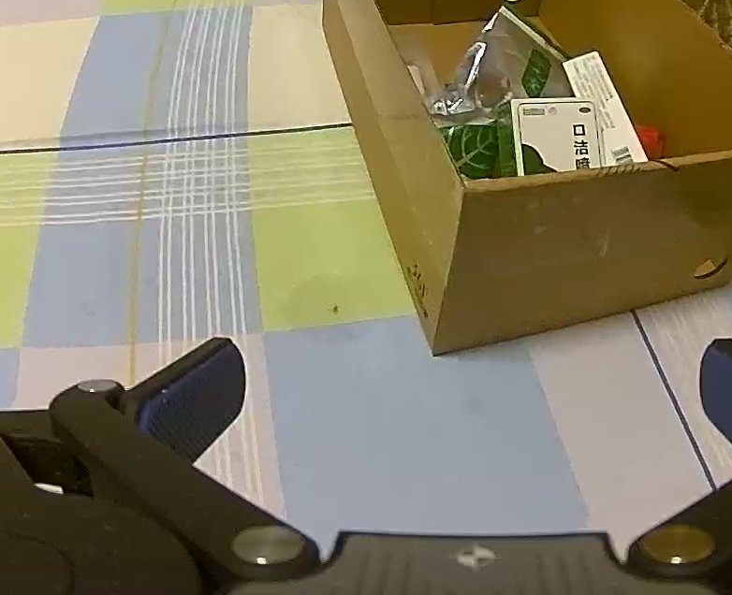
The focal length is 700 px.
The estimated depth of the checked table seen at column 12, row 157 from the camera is 47 centimetres.
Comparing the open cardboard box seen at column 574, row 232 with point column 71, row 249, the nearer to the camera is the open cardboard box seen at column 574, row 232.
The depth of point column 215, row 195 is 46 centimetres.
